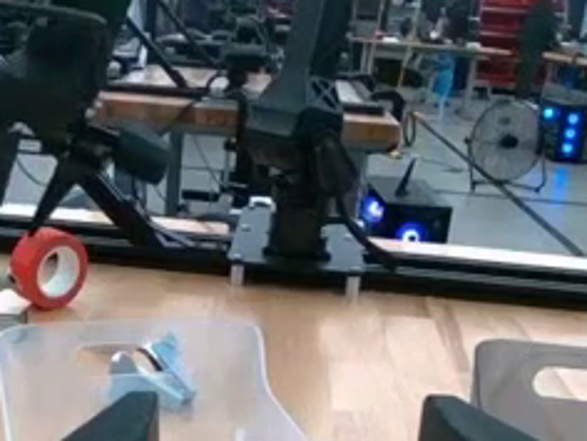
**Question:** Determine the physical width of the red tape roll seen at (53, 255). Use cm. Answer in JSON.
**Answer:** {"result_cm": 6.2}

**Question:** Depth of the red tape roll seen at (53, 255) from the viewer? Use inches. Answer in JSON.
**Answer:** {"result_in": 26.4}

